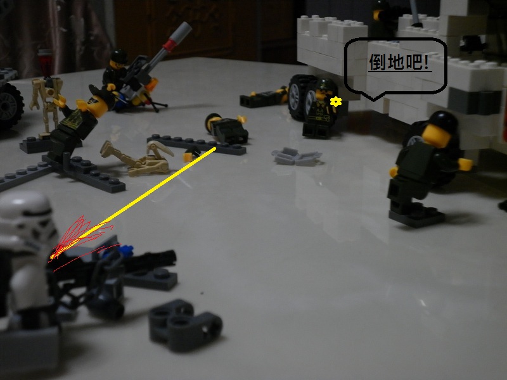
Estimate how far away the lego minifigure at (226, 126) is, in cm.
45.2
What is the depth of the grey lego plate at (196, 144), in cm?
42.9
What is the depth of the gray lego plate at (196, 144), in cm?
42.9
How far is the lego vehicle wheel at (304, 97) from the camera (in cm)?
51.1
